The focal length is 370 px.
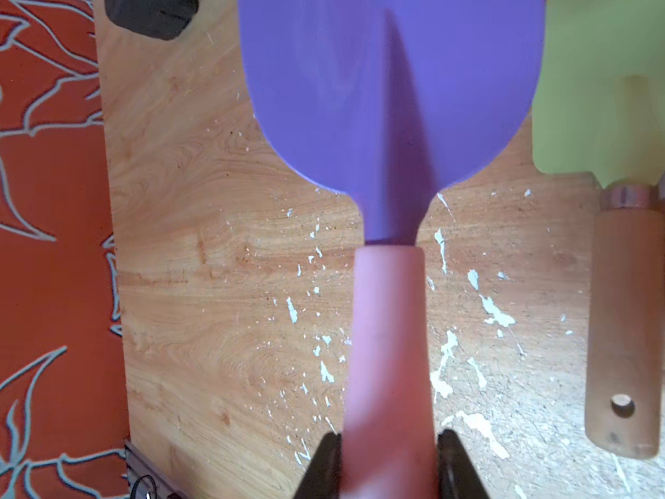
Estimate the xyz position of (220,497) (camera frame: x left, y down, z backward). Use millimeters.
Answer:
(117, 254, -437)

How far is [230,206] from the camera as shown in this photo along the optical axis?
37.5 centimetres

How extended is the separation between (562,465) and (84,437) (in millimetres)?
748

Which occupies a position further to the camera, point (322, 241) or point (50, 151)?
point (50, 151)

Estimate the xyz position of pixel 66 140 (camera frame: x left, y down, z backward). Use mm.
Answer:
(428, -169, -684)

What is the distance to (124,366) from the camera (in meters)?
0.72

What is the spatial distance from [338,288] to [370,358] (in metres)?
0.19

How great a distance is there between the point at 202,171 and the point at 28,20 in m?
0.49

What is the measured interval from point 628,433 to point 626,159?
3.66 inches

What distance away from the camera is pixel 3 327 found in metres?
0.63

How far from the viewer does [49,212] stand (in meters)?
0.67

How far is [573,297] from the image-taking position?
5.88 inches

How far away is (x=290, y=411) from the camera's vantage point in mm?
322

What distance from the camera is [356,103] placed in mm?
95

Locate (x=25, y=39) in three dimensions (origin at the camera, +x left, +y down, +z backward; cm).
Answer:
(47.2, -30.8, -65.9)

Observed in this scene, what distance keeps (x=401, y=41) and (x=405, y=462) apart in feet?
0.28

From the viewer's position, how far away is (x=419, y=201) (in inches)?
3.55

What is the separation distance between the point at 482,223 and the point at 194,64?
0.36 m

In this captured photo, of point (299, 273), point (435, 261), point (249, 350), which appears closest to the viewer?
point (435, 261)

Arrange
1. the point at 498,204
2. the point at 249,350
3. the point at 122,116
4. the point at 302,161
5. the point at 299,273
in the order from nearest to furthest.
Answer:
1. the point at 302,161
2. the point at 498,204
3. the point at 299,273
4. the point at 249,350
5. the point at 122,116

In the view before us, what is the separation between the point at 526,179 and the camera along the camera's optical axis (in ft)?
0.53

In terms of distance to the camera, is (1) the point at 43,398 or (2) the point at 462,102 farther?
(1) the point at 43,398

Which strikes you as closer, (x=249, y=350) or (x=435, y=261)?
(x=435, y=261)
